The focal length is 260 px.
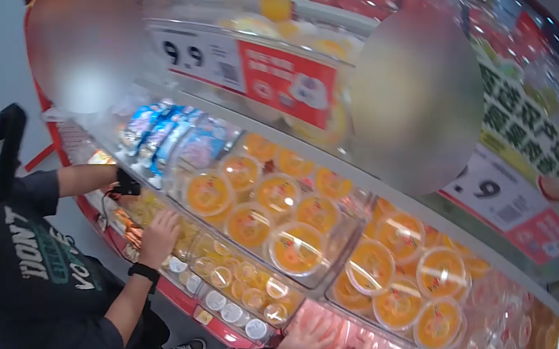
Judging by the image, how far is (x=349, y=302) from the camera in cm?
30.3

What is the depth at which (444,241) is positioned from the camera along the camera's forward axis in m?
0.333

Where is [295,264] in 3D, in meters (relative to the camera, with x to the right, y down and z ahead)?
(0.022, 0.114, 0.310)

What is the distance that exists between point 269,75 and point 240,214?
250mm

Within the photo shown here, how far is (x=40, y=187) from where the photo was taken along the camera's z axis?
35.9 centimetres

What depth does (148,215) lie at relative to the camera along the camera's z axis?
1.860ft

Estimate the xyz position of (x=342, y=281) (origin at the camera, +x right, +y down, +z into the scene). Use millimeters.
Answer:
(88, 141, 312)

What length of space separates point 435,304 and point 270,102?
30.5 centimetres

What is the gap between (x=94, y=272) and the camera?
458 mm

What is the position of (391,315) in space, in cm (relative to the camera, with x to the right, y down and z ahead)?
(14.7, 17.1, 26.1)

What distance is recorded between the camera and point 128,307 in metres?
0.391

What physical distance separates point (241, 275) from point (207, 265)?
0.078 meters

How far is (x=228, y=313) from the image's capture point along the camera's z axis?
690 mm

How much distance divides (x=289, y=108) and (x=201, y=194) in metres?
0.222

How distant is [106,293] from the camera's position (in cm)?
44.9

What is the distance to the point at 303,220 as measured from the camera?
0.385 m
